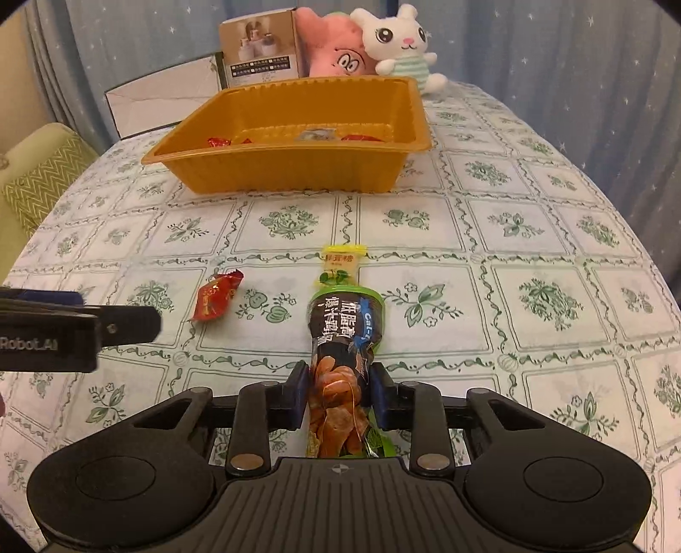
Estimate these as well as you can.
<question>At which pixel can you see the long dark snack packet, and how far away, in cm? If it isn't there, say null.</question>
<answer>343,340, 14cm</answer>
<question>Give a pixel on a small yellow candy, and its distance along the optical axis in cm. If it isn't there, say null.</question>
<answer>341,263, 21cm</answer>
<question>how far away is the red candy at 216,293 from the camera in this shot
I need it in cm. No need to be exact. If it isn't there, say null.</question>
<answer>19</answer>
